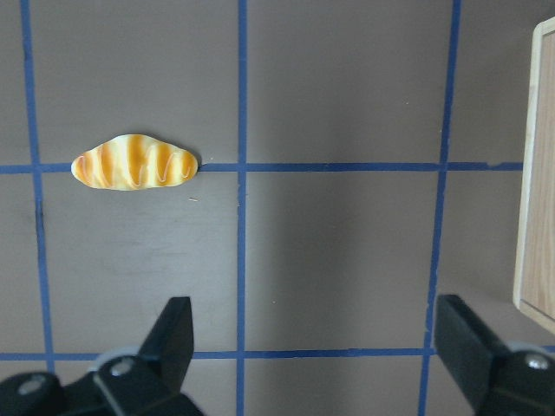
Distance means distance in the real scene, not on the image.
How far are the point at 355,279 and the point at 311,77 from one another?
0.791 feet

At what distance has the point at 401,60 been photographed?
1.473 ft

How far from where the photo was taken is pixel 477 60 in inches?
17.73

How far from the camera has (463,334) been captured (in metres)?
0.115

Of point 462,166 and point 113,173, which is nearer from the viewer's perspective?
point 113,173

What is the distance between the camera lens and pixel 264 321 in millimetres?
489

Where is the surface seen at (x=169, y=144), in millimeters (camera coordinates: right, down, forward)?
(-121, -71, 440)

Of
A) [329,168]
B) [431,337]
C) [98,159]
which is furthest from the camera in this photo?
[431,337]

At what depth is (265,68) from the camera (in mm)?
447

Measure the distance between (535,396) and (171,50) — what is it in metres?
0.450

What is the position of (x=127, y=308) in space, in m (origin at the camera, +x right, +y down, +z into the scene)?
(-0.183, 0.118, 0.482)

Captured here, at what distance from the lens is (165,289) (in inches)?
18.90

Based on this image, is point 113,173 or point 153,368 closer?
point 153,368

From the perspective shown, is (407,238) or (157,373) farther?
(407,238)

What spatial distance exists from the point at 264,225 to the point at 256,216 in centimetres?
1.5

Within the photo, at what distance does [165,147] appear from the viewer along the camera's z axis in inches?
17.04

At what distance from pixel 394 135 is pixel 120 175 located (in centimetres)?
30.6

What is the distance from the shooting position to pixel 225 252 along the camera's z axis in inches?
18.74

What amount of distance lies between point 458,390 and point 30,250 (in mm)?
550

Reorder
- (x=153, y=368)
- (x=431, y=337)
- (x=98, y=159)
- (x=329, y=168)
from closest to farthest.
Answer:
(x=153, y=368), (x=98, y=159), (x=329, y=168), (x=431, y=337)

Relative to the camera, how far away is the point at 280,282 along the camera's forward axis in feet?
1.584

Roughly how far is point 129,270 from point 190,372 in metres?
0.146

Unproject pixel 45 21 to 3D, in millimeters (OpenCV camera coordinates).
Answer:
(-254, -205, 434)
